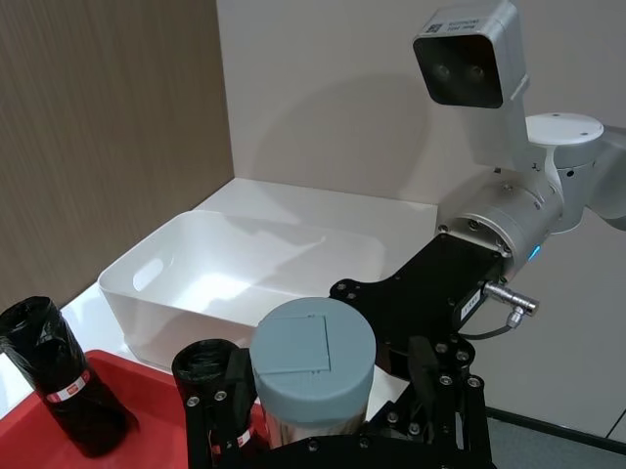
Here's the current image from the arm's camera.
Q: Say the depth of the spot at (x=17, y=118).
A: 45.0 cm.
Q: What's the range from the camera to the spot at (x=144, y=440)?
A: 37.5 cm.
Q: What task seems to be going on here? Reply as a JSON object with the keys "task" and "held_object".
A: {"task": "a robot gripper picking up or moving a container", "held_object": "a container with a grey-blue lid"}
Q: The glossy white plastic box at (x=157, y=305) — depth?
A: 38.5 cm.
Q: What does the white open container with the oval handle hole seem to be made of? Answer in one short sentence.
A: It seems to be made of smooth white plastic.
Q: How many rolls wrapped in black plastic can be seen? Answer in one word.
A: Two
